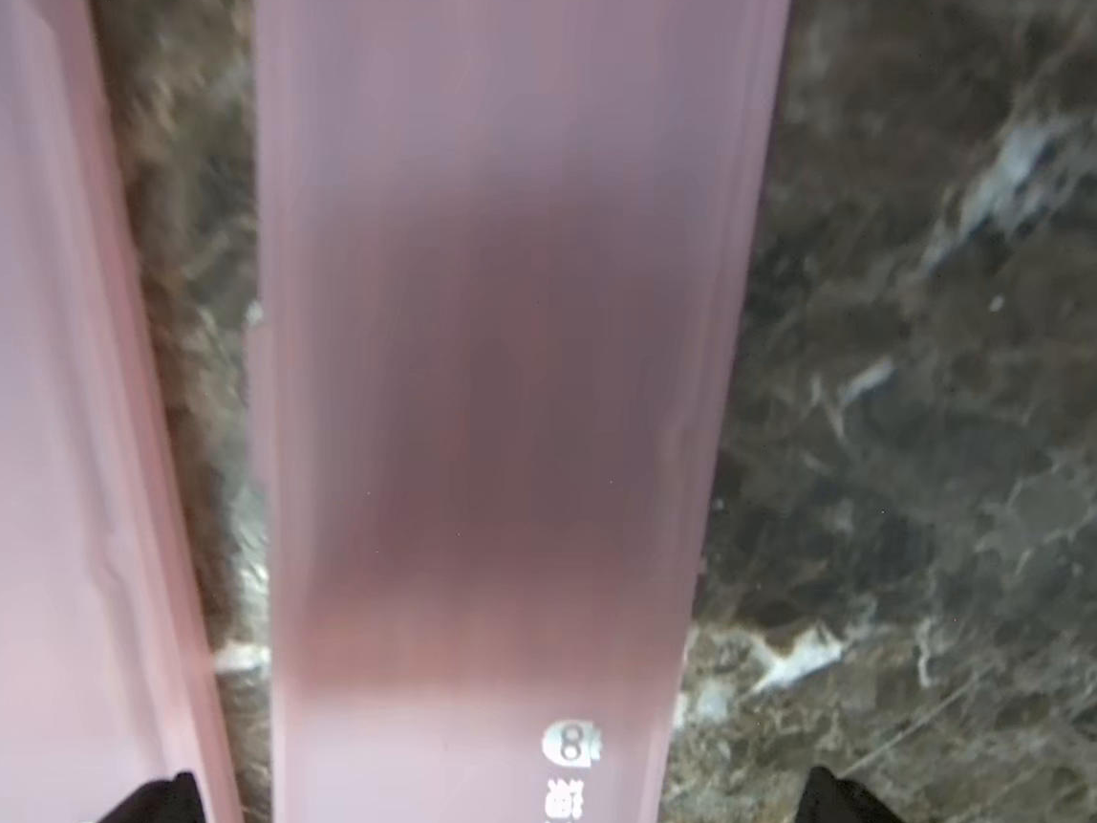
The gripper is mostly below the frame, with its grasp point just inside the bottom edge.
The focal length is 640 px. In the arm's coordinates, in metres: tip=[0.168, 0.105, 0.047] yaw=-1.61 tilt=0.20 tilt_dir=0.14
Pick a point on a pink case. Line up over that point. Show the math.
Pink case: pixel (523, 18)
Going straight down, the gripper lands at: (503, 640)
Gap right in the picture: about 0.003 m
Gap up in the picture: about 0.108 m
Picture right, in the arm's axes = (cos(yaw), sin(yaw)) = (cos(-1.61), sin(-1.61)) = (-0.039, -0.999)
Picture up, in the arm's axes = (-sin(yaw), cos(yaw)) = (0.999, -0.039)
Move = gap right * picture right + gap up * picture up = 0.003 * (-0.039, -0.999) + 0.108 * (0.999, -0.039) = (0.108, -0.007) m
Goal = tip + move = (0.168, 0.105) + (0.108, -0.007) = (0.276, 0.098) m
Length of the move = sqrt(0.108^2 + (-0.007)^2) = 0.108 m
Already lined up (within 0.02 m)? 0.108 >= 0.02, so no
